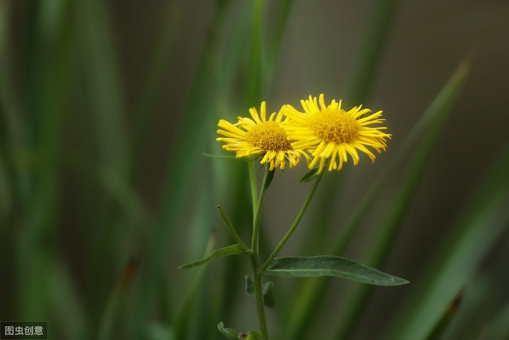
> Less than 0.41 m from the camera: is that where the point at (308, 136) is? True or false?
true
> Depth reading at the yellow flower at (333, 132)? [m]
0.197 m
> Estimate the distance from the camera to the pair of yellow flowers. [m]
0.198 m
